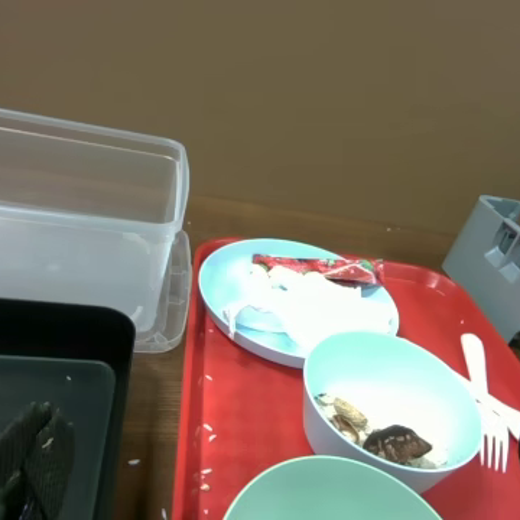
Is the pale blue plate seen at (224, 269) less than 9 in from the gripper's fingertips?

no

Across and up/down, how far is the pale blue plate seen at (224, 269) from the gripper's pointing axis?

left: 2.7 in, down: 5.1 in

